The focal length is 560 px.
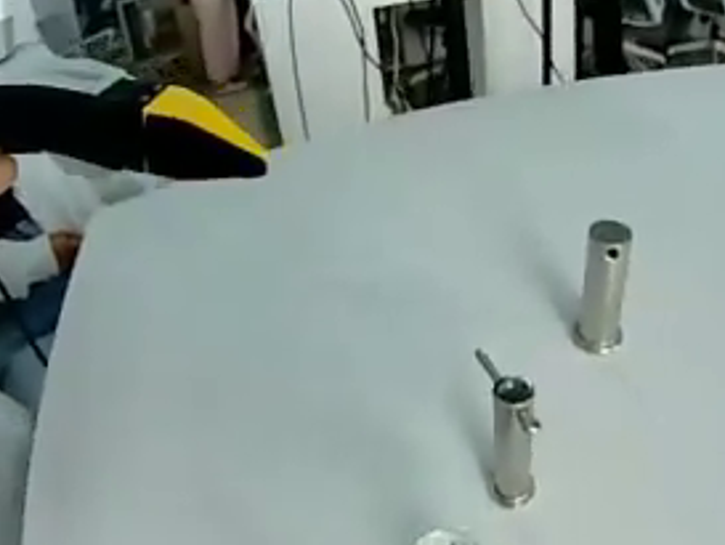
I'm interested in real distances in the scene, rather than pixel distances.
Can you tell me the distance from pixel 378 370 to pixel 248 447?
7.4cm

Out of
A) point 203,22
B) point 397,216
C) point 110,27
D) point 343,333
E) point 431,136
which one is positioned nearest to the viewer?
point 343,333

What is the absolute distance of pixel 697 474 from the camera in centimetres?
18.9

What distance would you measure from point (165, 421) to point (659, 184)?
36.3cm

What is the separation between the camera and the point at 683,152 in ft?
1.33

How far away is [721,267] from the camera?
0.938 ft

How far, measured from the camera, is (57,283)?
77.7 centimetres

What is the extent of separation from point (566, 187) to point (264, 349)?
0.24m

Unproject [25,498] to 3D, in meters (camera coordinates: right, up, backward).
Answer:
(-0.199, -0.122, -0.263)

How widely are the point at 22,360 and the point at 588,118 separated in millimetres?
744

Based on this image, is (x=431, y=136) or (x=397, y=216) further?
(x=431, y=136)

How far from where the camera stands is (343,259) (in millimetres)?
356

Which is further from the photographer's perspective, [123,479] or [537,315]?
[537,315]

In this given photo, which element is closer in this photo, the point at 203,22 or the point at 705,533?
the point at 705,533

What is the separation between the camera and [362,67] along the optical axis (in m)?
1.88

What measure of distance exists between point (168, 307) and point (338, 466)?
0.581ft

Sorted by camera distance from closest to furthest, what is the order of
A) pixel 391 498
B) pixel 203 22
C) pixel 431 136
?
pixel 391 498
pixel 431 136
pixel 203 22

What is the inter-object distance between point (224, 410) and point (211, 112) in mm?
150

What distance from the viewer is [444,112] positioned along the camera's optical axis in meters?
0.53

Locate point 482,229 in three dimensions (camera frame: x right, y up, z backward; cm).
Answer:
(7.6, 2.8, -35.5)

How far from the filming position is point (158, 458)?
0.25 m

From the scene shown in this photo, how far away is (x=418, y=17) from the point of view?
267.8 cm

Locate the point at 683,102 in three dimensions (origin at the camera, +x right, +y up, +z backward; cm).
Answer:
(32.3, 18.4, -49.4)
